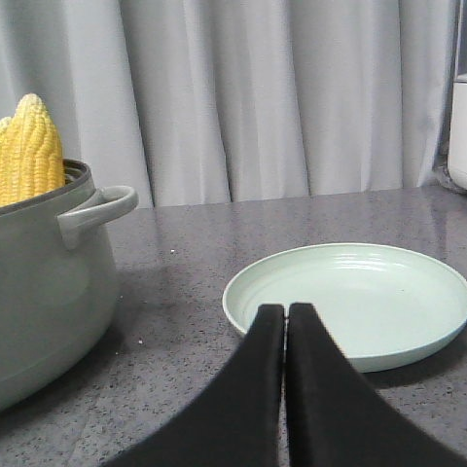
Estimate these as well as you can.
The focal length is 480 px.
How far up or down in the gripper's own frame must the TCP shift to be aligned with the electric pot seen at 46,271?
Down: 70 millimeters.
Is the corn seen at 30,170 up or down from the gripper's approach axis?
Down.
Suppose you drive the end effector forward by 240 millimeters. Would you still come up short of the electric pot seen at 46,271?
No.
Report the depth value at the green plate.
416 millimeters.
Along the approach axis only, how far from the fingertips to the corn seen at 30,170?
259 millimeters.
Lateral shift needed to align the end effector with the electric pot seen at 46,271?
Left: 151 millimeters.
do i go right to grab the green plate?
Yes.
